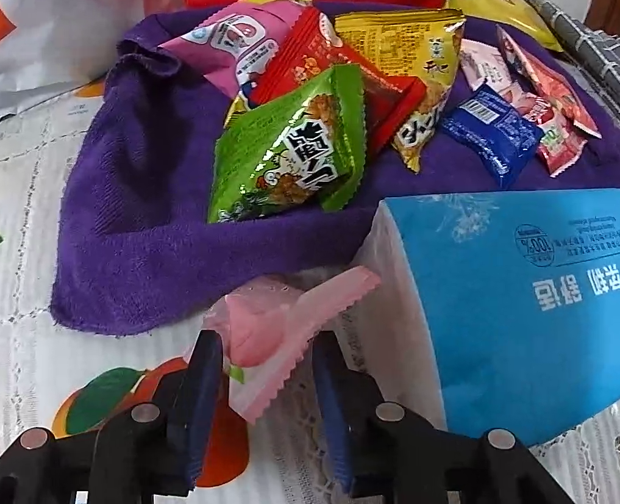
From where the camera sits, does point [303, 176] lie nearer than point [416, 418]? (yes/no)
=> no
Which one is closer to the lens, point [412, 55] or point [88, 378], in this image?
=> point [88, 378]
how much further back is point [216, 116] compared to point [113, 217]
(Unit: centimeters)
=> approximately 8 cm
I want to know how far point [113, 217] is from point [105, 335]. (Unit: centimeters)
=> approximately 5 cm
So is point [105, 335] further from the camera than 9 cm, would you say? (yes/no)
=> yes
